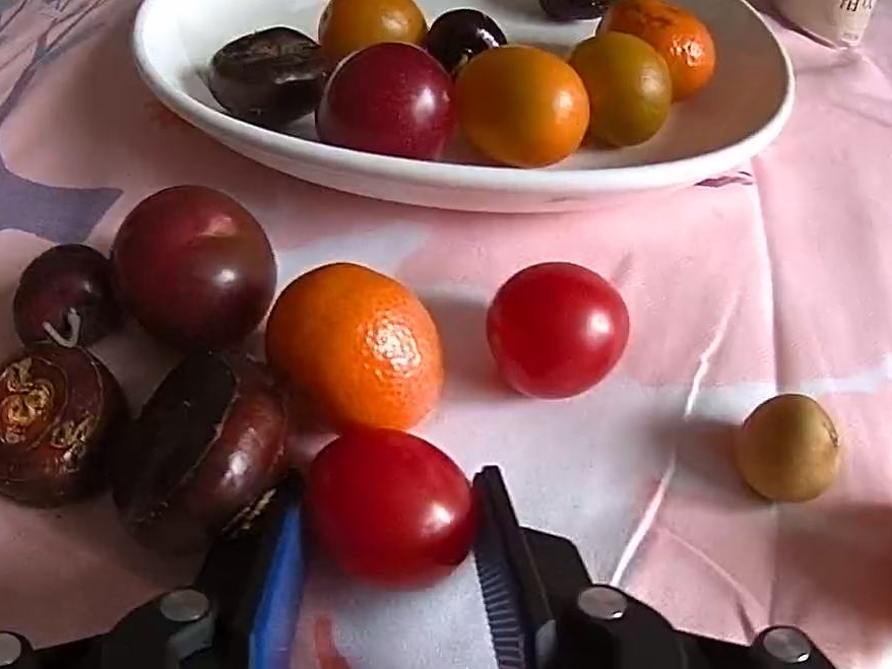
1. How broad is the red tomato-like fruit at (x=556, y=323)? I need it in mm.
31 mm, roughly.
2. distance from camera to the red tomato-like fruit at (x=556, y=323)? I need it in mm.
128 mm from the camera.
